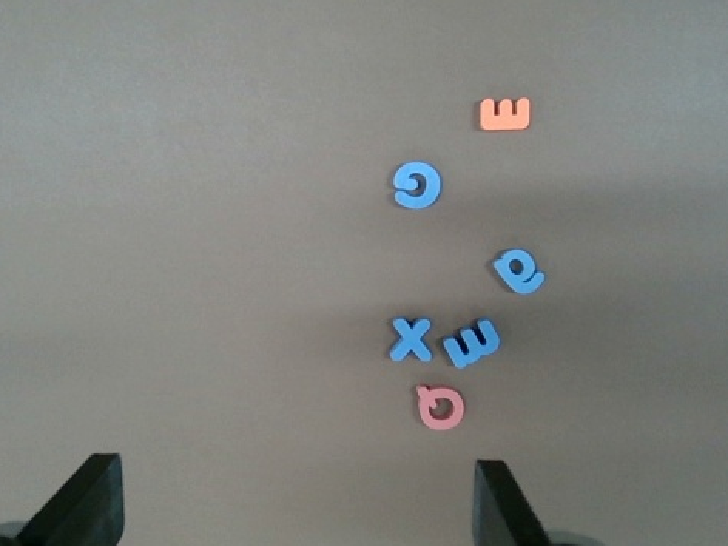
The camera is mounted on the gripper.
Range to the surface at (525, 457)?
458 millimeters.
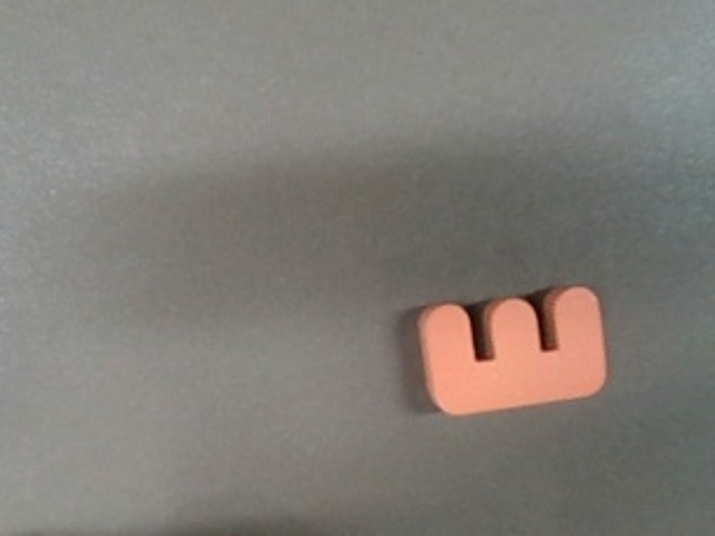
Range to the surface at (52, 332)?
167 millimeters.
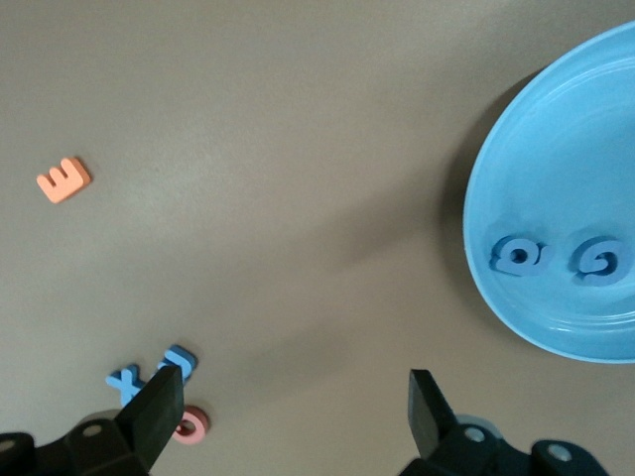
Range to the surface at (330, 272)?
269 millimeters.
